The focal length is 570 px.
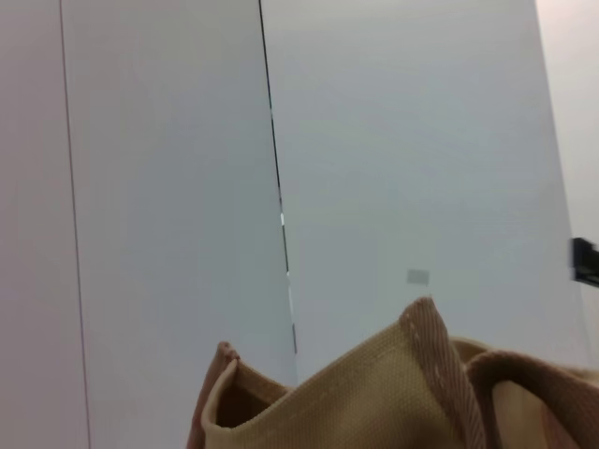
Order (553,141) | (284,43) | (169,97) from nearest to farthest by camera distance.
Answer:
(169,97) < (553,141) < (284,43)

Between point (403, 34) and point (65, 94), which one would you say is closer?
point (65, 94)

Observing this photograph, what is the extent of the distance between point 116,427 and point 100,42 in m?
0.373

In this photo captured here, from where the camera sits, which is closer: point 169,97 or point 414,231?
point 169,97

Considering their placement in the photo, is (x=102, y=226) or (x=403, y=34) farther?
(x=403, y=34)

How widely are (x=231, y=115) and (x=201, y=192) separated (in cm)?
15.3

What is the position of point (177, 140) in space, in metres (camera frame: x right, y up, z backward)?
(-0.137, 0.102, -0.676)

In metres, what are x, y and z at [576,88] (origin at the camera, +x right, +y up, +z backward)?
(0.679, 0.334, -1.383)

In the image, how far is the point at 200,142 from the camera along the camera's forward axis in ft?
2.383

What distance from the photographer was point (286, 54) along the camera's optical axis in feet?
3.031

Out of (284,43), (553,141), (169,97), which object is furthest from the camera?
(284,43)

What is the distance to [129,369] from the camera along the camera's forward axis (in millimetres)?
558

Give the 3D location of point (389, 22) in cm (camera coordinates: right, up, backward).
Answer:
(14.5, 30.7, -86.1)

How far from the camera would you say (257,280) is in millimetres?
825

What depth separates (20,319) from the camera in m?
0.452

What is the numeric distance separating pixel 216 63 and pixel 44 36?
1.033 ft

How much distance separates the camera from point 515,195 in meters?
0.788

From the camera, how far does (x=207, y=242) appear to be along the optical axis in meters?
0.712

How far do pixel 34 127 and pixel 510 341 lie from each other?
0.643 m

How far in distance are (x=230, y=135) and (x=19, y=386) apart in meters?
0.457

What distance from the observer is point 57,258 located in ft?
1.615

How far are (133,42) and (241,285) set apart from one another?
13.24 inches

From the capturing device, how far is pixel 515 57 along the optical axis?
0.792 metres
